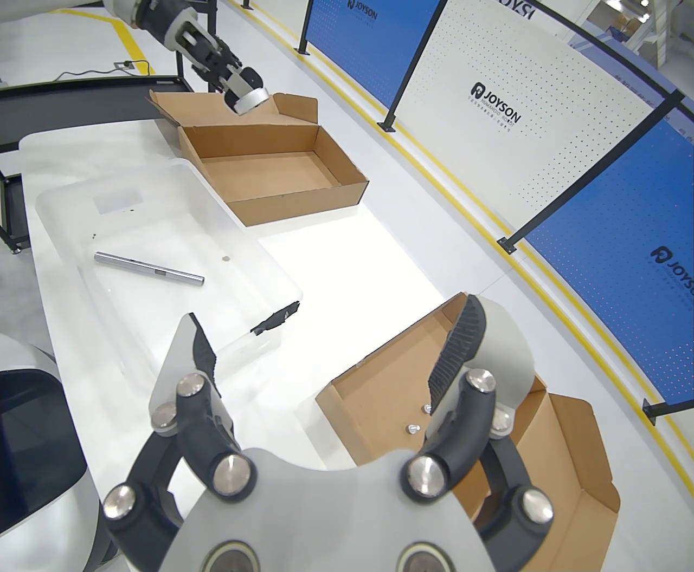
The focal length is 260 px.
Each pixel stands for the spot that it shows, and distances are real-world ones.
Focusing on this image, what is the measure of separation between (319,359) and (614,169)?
1.91m

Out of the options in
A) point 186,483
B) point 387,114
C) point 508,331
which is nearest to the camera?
point 508,331

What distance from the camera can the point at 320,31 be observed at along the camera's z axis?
7.119 feet

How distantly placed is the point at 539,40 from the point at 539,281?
4.761 ft

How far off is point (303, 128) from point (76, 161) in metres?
0.45

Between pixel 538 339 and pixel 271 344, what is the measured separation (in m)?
1.71

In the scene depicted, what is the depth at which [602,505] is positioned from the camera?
36.9 cm

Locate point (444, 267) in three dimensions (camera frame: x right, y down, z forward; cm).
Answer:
(63.1, -8.7, 153.7)

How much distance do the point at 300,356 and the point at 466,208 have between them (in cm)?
186.4

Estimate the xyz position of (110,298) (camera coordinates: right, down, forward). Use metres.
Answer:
(-0.306, 0.021, 0.342)

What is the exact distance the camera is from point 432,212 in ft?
5.78

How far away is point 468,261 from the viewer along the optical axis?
1628 millimetres

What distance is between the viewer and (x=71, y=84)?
0.61 metres

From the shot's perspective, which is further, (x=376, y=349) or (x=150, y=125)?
(x=150, y=125)

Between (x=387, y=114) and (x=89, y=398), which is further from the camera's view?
(x=387, y=114)

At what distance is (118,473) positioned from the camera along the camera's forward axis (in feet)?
0.83

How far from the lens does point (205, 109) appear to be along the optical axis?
0.64m

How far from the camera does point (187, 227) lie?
0.43 m

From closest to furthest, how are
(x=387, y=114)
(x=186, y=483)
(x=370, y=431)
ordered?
(x=186, y=483)
(x=370, y=431)
(x=387, y=114)

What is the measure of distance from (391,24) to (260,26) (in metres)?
1.56

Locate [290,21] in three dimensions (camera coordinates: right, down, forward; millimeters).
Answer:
(-478, -2631, 2447)

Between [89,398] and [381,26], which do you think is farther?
[381,26]

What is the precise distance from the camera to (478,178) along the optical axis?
180.9 cm
